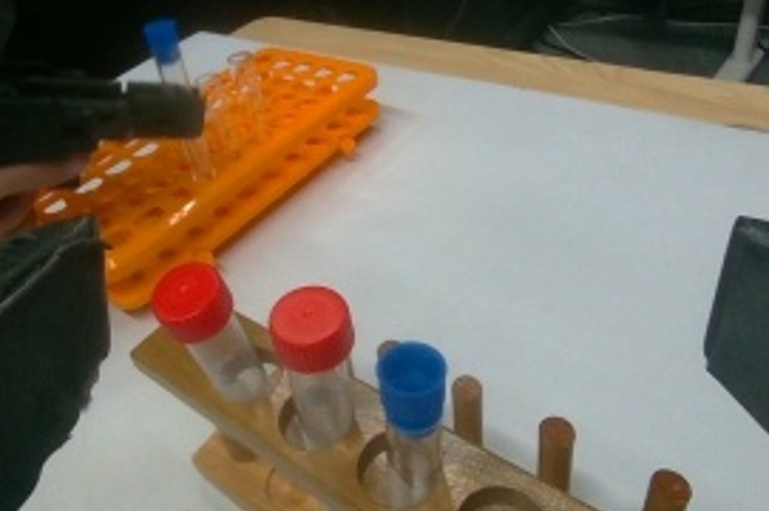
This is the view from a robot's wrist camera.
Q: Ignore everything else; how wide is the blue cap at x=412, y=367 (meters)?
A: 0.015 m
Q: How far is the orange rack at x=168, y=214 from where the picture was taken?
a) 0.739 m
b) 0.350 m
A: b) 0.350 m
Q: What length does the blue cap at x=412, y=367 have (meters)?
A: 0.021 m
